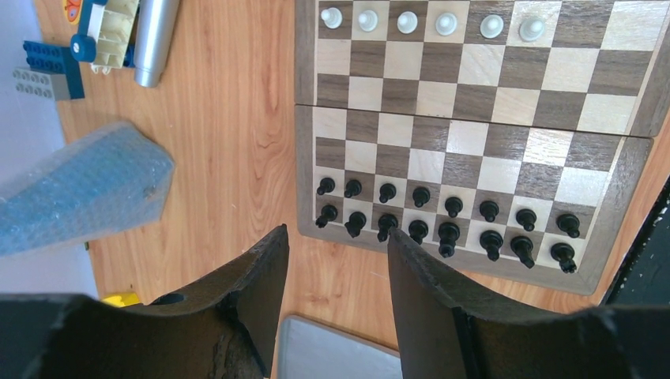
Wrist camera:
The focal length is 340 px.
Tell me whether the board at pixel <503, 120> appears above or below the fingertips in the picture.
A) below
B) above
B)
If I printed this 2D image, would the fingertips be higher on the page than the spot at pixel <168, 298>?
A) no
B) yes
B)
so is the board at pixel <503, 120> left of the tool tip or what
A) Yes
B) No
B)
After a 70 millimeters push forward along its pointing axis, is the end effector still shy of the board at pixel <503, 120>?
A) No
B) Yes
B)
